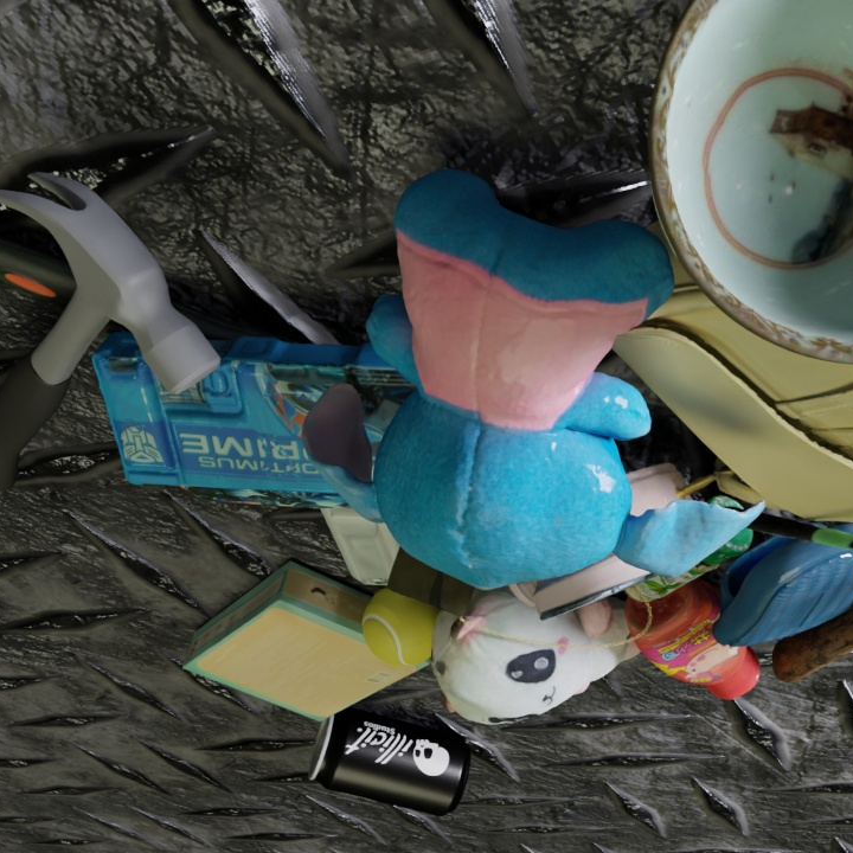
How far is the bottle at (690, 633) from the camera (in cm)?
82.2
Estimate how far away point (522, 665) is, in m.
0.777
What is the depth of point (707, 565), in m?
0.718
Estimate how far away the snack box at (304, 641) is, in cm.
93.3
